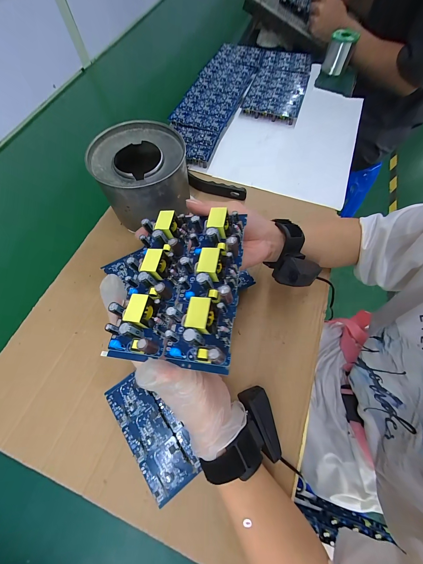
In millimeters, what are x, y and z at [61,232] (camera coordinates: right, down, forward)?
(-308, -103, 449)

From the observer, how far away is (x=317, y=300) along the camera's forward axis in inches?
13.25

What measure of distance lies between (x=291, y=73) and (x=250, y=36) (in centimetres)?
37.7

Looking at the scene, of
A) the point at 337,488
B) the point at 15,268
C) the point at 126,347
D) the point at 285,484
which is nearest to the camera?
the point at 126,347

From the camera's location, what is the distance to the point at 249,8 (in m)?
0.66

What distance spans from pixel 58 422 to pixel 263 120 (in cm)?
69.3

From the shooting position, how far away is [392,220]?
290 mm

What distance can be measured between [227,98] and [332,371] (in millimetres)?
663

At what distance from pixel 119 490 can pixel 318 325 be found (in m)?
0.32

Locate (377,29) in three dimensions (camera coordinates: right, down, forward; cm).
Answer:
(42.1, -64.4, 55.5)

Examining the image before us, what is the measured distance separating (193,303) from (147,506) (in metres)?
0.26

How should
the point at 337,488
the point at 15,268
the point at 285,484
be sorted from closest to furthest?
the point at 285,484 → the point at 337,488 → the point at 15,268

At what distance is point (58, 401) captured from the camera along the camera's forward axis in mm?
282

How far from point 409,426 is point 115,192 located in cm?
48.0

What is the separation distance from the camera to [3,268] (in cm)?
44.1

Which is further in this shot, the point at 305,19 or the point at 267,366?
the point at 305,19

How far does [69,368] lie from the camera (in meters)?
0.30

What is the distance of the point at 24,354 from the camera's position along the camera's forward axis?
30.5 centimetres

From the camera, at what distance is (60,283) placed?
35.2 centimetres

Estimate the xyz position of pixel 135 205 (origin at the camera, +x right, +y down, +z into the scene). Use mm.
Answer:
(-110, -111, 315)

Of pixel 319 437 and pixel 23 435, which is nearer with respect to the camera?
pixel 23 435

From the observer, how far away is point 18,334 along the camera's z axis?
0.32 meters

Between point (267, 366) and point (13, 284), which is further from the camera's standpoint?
point (13, 284)
